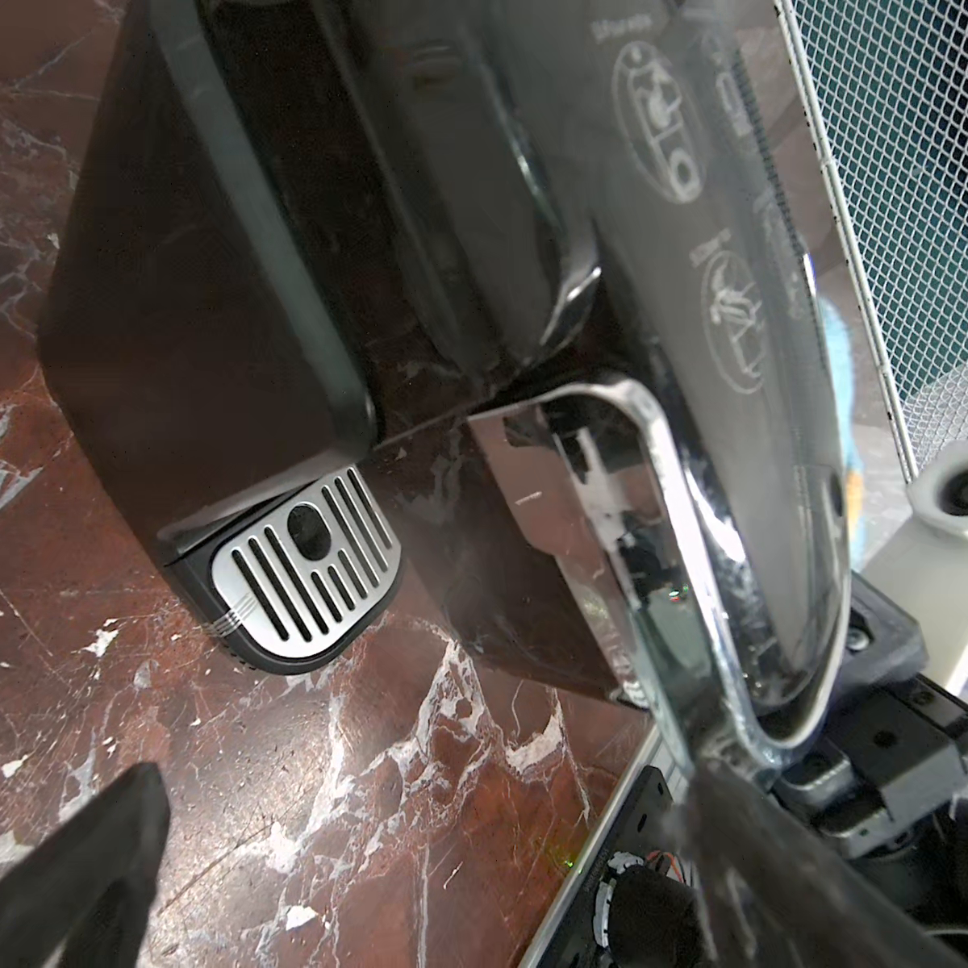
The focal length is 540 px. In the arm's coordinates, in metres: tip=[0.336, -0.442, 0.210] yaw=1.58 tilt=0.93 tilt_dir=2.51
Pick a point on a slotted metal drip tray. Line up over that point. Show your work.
Slotted metal drip tray: at (308, 569)
Going straight down, the gripper lands at: (153, 684)
Gap right in the picture ≈ 0.060 m
Gap up in the picture ≈ 0.049 m
Picture right, in the arm's axes = (cos(yaw), sin(yaw)) = (cos(1.58), sin(1.58)) = (-0.009, 1.000)
Picture up, in the arm's axes = (-sin(yaw), cos(yaw)) = (-1.000, -0.009)
Move = gap right · picture right + gap up · picture up = 0.060 · (-0.009, 1.000) + 0.049 · (-1.000, -0.009) = (-0.050, 0.060) m
Target = tip + move = (0.336, -0.442) + (-0.050, 0.060) = (0.286, -0.382) m
Length of the move = √((-0.050)² + 0.060²) = 0.078 m
Already lined up (within 0.02 m)? 0.078 ≥ 0.02, so no
